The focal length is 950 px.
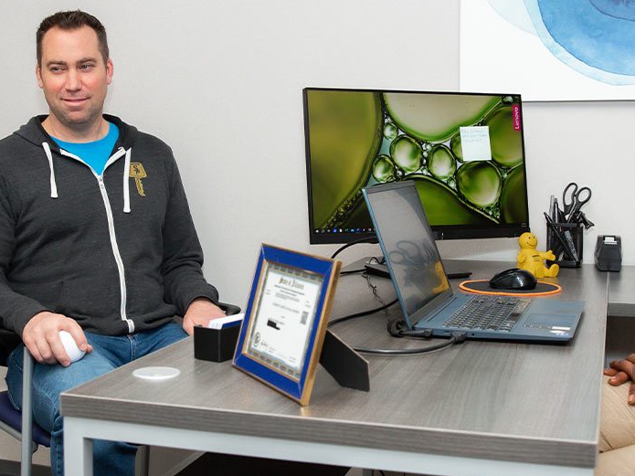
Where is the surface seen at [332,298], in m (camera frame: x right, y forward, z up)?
(0.02, 1.24, -0.08)

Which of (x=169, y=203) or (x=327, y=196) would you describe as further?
(x=169, y=203)

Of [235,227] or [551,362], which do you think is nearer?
[551,362]

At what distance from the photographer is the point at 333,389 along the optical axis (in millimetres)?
1334

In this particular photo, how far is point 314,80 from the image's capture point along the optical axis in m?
2.75

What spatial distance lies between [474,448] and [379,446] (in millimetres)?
117

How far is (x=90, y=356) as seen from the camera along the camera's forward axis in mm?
2197

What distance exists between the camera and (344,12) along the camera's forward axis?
2.72 meters

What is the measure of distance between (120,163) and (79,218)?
8.0 inches

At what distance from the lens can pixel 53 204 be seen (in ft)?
7.84

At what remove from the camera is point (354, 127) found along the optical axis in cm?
213

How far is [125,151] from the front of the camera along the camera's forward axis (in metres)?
2.54

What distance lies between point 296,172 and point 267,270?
140 centimetres

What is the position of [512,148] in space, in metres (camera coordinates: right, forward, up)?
(0.50, 2.47, 0.23)

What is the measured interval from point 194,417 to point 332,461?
188mm

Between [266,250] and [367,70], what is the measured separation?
139 centimetres

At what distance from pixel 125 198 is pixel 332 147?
686mm

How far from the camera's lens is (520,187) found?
98.4 inches

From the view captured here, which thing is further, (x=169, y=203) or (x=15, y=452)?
(x=15, y=452)

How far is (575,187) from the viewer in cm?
264

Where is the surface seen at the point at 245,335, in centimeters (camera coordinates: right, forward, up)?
(-11, 145, -15)

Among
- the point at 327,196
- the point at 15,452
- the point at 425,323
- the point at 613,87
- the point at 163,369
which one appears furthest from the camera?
the point at 15,452

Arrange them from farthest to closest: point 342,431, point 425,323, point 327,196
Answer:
1. point 327,196
2. point 425,323
3. point 342,431
